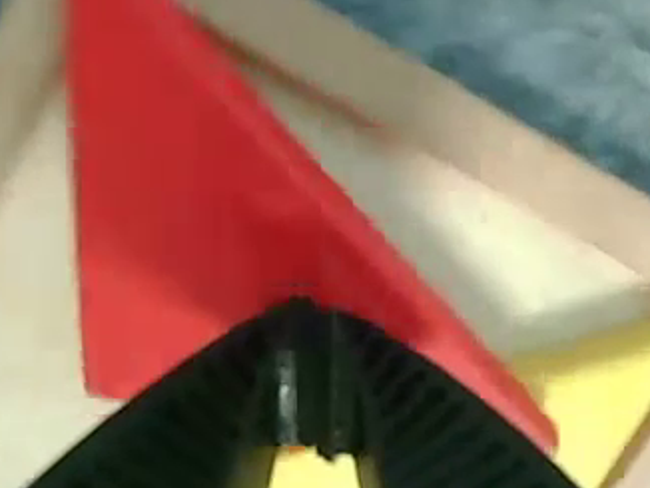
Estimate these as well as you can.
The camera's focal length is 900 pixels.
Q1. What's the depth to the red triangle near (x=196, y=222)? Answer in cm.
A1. It's 12.5 cm away.

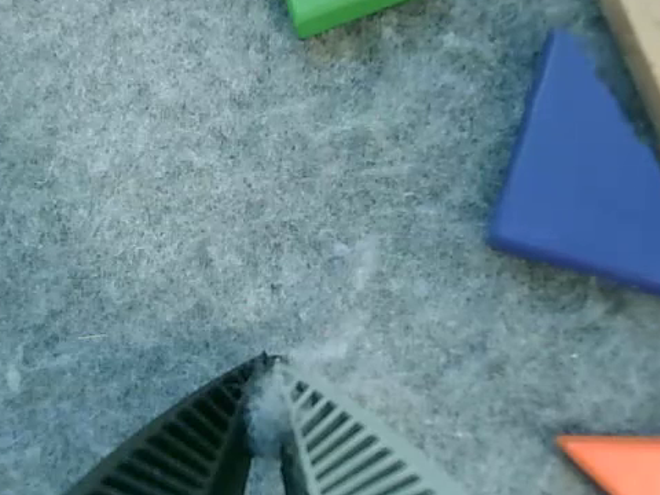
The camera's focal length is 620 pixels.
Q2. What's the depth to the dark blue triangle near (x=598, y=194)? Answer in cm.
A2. It's 12.2 cm away.

